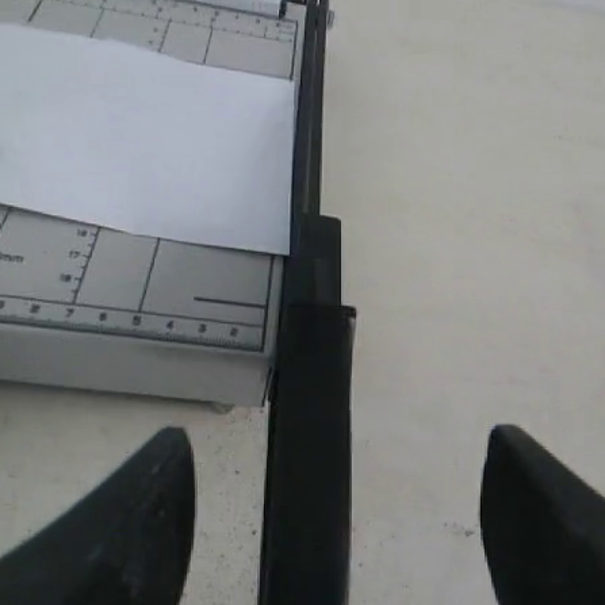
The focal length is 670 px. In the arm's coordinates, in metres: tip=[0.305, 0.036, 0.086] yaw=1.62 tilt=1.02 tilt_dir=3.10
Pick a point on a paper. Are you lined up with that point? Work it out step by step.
Paper: at (123, 137)
Where the gripper would land, going straight down: (315, 533)
Gap right in the image ~ -0.075 m
Gap up in the image ~ 0.161 m
Image right, in the arm's axes = (cos(yaw), sin(yaw)) = (cos(1.62), sin(1.62)) = (-0.049, 0.999)
Image up, in the arm's axes = (-sin(yaw), cos(yaw)) = (-0.999, -0.049)
Move = gap right * image right + gap up * image up = -0.075 * (-0.049, 0.999) + 0.161 * (-0.999, -0.049) = (-0.157, -0.083) m
New position = tip + move = (0.305, 0.036) + (-0.157, -0.083) = (0.148, -0.047) m
Length of the move = sqrt((-0.157)**2 + (-0.083)**2) = 0.178 m
Lined up (within 0.02 m)? 0.178 >= 0.02, so no
